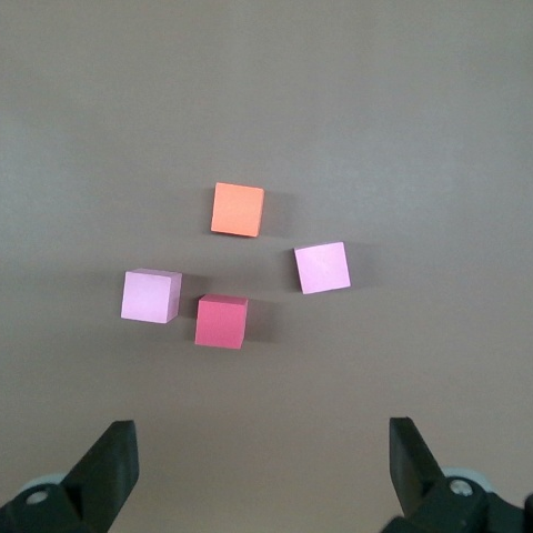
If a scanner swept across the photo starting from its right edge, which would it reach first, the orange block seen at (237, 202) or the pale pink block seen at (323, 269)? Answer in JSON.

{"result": "the pale pink block"}

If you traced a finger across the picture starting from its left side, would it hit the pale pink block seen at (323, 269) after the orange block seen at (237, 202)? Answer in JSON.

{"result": "yes"}

